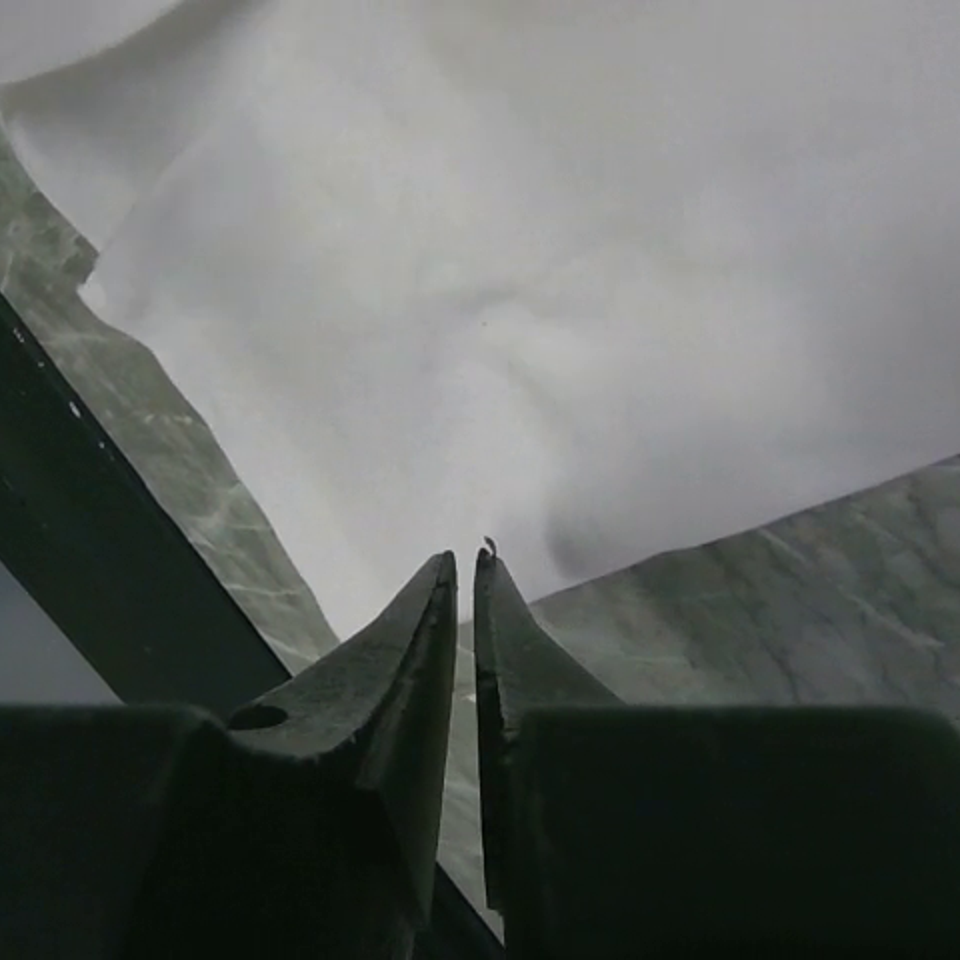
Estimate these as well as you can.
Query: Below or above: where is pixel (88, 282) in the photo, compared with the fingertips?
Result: above
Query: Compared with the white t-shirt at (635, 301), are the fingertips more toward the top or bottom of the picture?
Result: bottom
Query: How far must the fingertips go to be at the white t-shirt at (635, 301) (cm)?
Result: 5.9 centimeters
